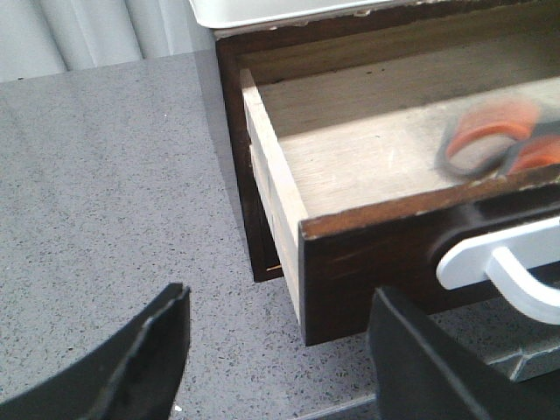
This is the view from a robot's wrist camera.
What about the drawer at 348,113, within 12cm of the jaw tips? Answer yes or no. no
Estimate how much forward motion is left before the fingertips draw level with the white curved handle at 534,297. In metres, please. around 0.037m
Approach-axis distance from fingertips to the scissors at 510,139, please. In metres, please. around 0.188m
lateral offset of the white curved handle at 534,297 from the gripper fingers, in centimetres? right 9.3cm
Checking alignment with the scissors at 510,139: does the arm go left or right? right
